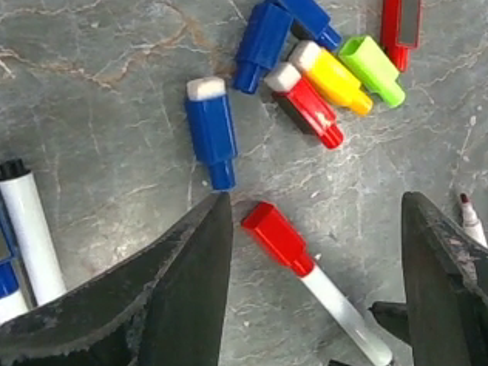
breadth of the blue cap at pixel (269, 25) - 1.5 cm
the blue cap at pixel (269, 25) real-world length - 3.4 cm
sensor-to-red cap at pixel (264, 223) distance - 22.9 cm
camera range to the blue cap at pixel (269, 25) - 22.3 cm
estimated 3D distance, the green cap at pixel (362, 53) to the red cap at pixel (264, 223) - 7.9 cm
